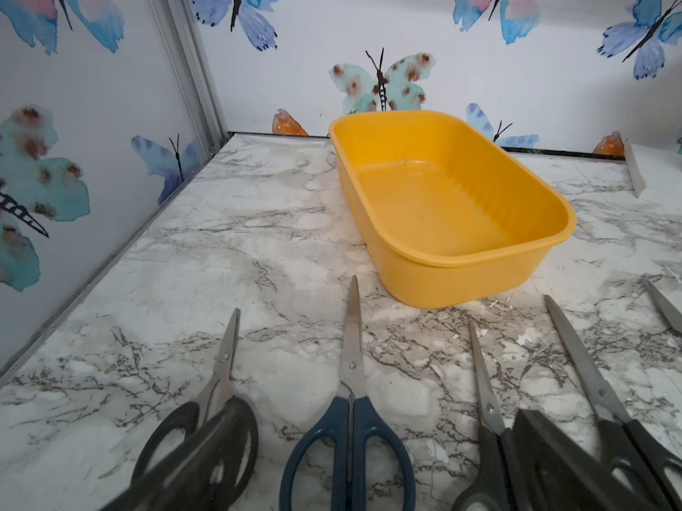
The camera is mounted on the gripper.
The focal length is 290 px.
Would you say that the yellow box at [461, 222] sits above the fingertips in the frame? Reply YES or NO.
YES

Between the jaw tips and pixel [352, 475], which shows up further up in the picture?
the jaw tips

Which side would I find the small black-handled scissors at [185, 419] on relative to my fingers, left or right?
left

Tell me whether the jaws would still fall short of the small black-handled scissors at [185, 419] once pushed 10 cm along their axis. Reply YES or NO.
NO

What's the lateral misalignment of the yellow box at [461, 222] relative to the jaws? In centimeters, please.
9.1 cm right

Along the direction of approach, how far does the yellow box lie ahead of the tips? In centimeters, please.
23.6 cm

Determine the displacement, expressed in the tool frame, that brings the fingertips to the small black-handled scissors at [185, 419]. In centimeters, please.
11.1 cm left, then 6.2 cm down, then 4.6 cm forward

